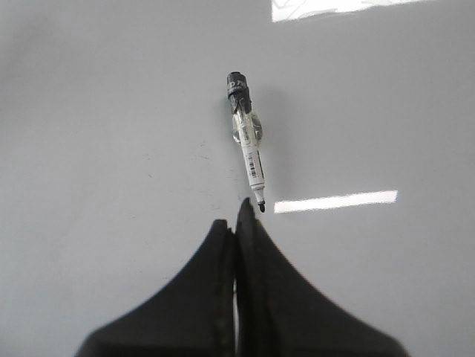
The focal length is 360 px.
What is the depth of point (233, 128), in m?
0.359
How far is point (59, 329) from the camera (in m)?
0.340
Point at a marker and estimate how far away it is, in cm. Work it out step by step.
Pixel: (246, 123)
Endpoints: (239, 72), (256, 198)
Apparent size = √((256 − 239)² + (198 − 72)²) = 127 px
True size ≈ 11.8 cm
Distance from the camera = focal length × true size / apparent size = 360 × 11.8 / 127 = 33.4 cm
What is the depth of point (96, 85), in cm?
38.7
